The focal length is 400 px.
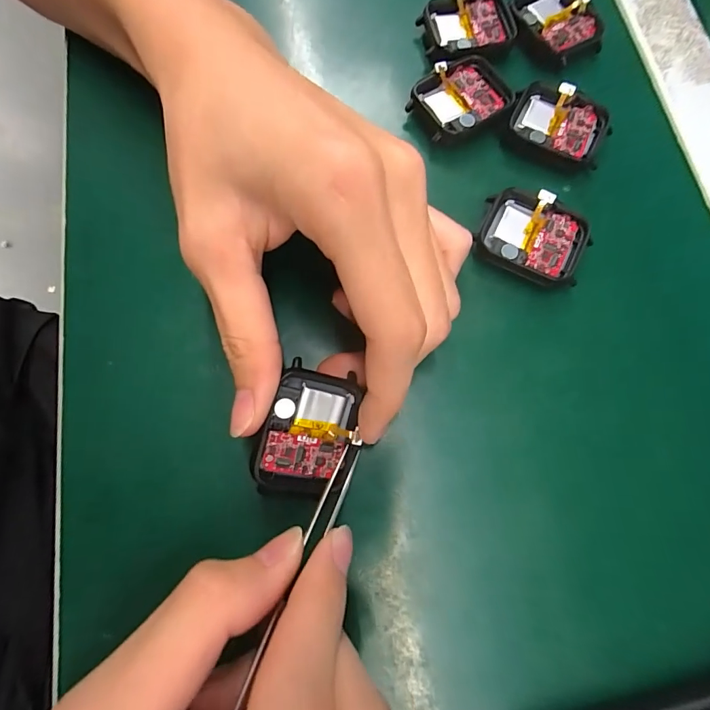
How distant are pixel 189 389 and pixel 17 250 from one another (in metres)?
1.173

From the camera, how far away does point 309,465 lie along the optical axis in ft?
0.489

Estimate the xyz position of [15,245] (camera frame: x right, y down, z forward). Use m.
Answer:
(-0.843, -0.272, 0.999)

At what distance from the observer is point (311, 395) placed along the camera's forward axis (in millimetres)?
146

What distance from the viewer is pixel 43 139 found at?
42.53 inches

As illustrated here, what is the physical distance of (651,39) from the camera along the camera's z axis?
21.5cm

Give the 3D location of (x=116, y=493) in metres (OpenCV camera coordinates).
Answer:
(-0.092, 0.054, 0.156)

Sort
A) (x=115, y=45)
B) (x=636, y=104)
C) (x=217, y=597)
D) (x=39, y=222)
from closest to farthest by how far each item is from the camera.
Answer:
(x=217, y=597) < (x=115, y=45) < (x=636, y=104) < (x=39, y=222)

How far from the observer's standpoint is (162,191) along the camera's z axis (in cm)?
20.1

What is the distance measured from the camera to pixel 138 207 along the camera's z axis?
0.199 meters

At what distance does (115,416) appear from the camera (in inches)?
6.33

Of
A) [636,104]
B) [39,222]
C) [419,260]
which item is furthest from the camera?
[39,222]

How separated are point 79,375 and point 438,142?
0.190 meters

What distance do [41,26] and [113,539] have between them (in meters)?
1.671

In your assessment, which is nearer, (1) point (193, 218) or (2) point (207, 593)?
(2) point (207, 593)

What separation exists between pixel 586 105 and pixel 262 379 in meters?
0.200

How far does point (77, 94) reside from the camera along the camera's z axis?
210 millimetres

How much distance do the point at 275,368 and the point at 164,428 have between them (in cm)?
6.3

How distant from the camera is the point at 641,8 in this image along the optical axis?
22.0 cm

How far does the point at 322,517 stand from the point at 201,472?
5.9cm

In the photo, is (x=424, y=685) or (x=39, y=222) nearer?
(x=424, y=685)

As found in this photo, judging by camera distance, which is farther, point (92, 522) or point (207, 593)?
point (92, 522)

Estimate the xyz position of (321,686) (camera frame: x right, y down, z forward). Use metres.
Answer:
(-0.008, 0.077, 0.093)
